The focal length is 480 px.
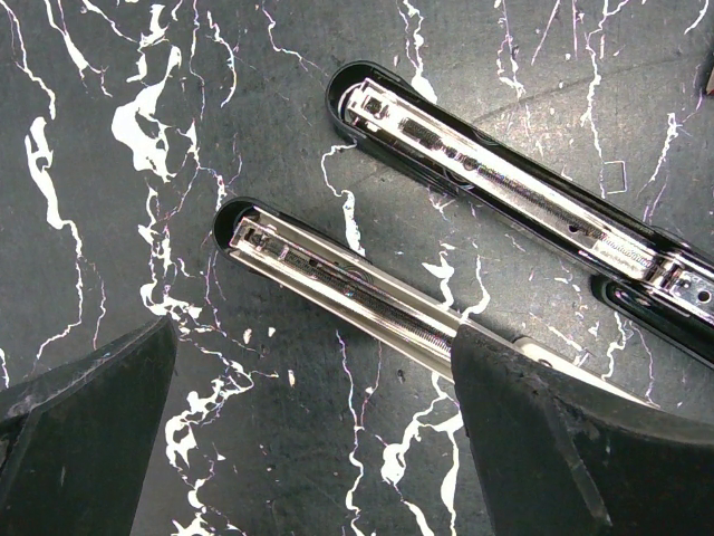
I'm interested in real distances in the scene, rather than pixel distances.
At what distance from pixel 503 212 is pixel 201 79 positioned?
14.1 centimetres

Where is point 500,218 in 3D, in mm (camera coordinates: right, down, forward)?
(57, -20, 197)

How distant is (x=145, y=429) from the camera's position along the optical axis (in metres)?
0.121

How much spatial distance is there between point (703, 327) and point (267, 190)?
0.181 m

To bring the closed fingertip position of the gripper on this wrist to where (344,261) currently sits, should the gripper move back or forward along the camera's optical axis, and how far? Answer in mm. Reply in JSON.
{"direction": "forward", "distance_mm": 48}

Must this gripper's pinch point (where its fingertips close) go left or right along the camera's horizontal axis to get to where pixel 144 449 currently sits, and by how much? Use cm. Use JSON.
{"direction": "left", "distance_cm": 4.0}

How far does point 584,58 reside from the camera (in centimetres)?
20.2

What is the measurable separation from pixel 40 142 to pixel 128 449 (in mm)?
176

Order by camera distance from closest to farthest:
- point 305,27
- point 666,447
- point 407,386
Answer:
point 666,447, point 305,27, point 407,386

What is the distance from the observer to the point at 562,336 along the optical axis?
21.8 cm

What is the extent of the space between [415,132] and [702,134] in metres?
0.118

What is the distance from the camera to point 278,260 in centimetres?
19.3

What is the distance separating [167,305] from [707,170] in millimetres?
240

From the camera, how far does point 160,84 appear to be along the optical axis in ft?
0.689

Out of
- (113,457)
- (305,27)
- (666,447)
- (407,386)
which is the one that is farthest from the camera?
(407,386)

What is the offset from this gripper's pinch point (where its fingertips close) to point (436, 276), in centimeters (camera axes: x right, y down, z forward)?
(5.0, -1.5, 6.9)

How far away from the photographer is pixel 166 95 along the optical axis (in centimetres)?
21.0

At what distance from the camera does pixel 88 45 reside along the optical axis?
20.9cm

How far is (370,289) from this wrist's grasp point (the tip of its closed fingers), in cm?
5.4

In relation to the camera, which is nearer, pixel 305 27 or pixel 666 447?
pixel 666 447

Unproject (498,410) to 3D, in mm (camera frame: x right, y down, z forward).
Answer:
(32, 32, 112)

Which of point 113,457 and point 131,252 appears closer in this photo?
point 113,457

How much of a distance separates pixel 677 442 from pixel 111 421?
101mm

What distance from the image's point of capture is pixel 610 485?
0.071 m

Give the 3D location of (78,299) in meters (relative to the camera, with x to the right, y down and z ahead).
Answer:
(-0.137, 0.016, 0.226)

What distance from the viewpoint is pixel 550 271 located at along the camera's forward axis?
21.5 centimetres
